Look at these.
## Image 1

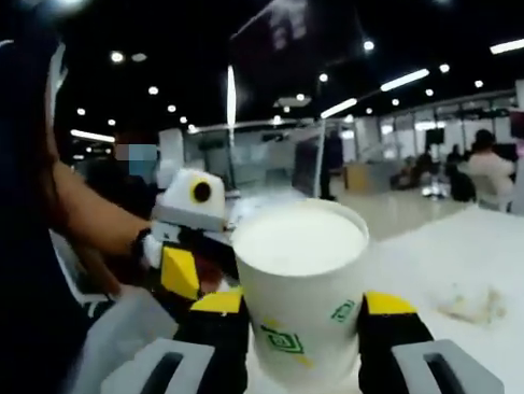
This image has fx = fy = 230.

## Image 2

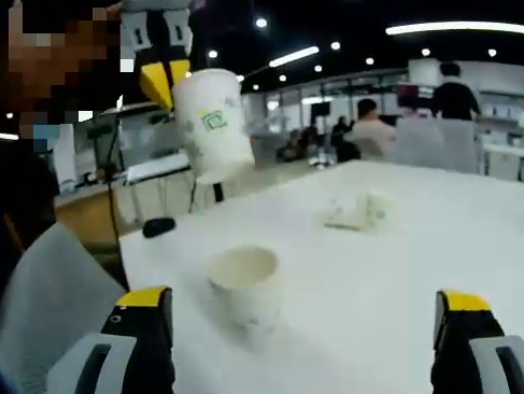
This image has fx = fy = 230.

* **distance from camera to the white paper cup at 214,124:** 16.6 centimetres
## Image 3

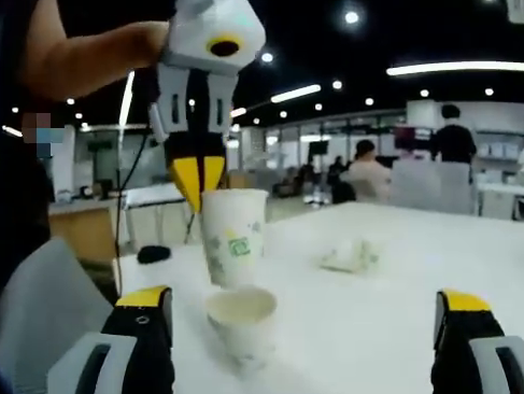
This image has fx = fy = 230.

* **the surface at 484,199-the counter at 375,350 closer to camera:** The counter at 375,350
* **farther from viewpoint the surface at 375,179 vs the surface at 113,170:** The surface at 113,170
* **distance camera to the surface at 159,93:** 16.6 centimetres
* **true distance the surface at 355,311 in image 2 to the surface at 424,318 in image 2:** 8.9 centimetres
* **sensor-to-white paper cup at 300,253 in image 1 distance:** 7.5 centimetres
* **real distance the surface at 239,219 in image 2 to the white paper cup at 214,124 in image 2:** 43.6 centimetres
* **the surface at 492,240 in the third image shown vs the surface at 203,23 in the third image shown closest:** The surface at 203,23 in the third image shown
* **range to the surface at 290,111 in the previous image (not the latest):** 556.6 centimetres
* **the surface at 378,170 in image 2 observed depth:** 95.1 centimetres
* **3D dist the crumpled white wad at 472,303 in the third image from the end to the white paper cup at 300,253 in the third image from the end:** 39.1 centimetres
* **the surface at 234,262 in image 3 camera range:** 18.8 centimetres
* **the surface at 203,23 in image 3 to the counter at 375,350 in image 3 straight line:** 38.3 centimetres
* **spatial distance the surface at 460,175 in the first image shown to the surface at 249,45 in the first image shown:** 436.8 centimetres
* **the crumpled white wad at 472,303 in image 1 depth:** 22.3 centimetres
